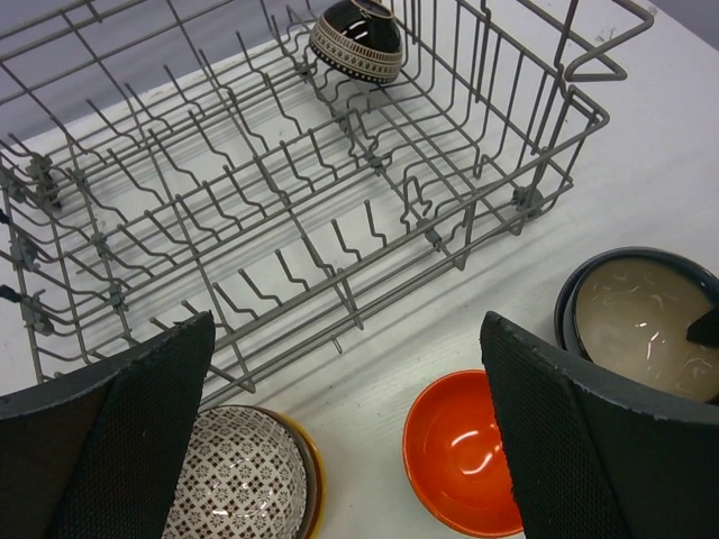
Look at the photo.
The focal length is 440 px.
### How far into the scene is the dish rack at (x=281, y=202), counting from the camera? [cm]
The camera is 50.8cm from the dish rack at (x=281, y=202).

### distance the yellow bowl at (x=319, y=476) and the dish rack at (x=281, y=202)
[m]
Estimated: 0.302m.

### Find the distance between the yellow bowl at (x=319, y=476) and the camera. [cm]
The depth is 33.0cm.

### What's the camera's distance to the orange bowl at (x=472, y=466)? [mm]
About 340mm from the camera.

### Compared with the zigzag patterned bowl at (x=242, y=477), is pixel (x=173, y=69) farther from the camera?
yep

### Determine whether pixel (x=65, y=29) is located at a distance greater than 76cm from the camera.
nope

